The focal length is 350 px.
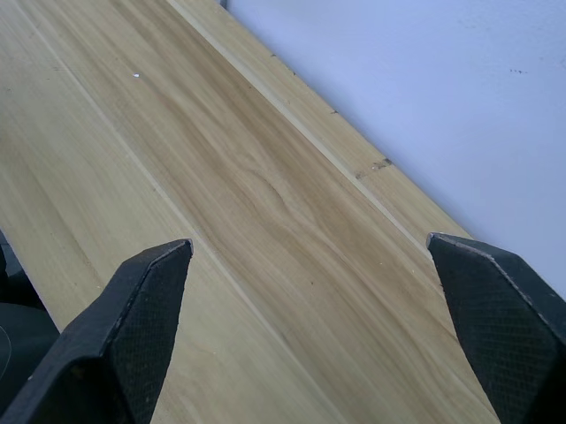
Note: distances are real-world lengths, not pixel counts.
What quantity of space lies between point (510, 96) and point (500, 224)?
0.112 m

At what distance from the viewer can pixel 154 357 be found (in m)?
0.073

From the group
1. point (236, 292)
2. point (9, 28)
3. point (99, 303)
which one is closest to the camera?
point (99, 303)

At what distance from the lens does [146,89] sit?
0.298 m

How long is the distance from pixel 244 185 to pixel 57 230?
13.1 centimetres

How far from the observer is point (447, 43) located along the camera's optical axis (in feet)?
0.849

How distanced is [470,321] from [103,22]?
0.394 meters

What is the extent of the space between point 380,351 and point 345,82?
25.6cm

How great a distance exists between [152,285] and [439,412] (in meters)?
0.223

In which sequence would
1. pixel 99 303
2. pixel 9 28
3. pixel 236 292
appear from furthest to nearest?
pixel 9 28 → pixel 236 292 → pixel 99 303

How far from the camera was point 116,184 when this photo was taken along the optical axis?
0.248 m

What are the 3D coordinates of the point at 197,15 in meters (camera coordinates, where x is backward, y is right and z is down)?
(-0.368, -0.093, -0.212)

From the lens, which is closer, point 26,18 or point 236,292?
point 236,292

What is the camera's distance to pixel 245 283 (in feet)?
0.761

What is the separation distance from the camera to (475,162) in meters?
0.288

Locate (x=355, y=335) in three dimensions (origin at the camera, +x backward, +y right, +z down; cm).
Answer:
(-23.1, 4.9, 8.4)

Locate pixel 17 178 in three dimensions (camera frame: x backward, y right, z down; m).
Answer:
(-0.235, -0.185, -0.022)

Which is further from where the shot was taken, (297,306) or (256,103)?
(256,103)

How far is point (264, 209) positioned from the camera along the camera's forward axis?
0.863ft

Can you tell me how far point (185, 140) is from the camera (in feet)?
0.917

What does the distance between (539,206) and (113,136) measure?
13.30 inches

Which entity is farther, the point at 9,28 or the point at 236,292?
the point at 9,28

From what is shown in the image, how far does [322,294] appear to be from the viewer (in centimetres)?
23.9
